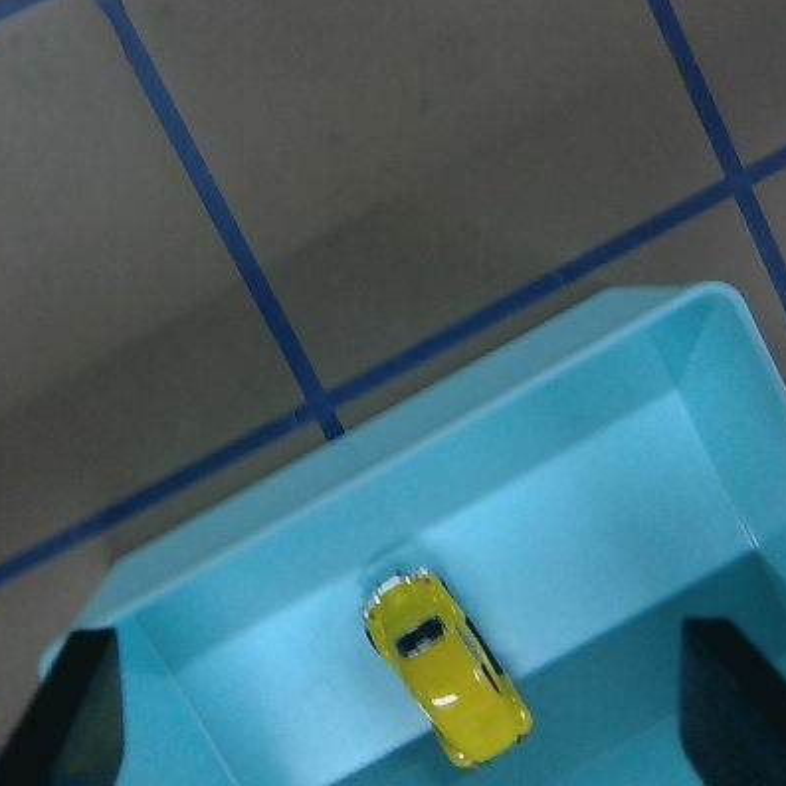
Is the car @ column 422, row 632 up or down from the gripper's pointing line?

down

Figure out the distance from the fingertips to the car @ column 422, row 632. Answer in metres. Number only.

0.307

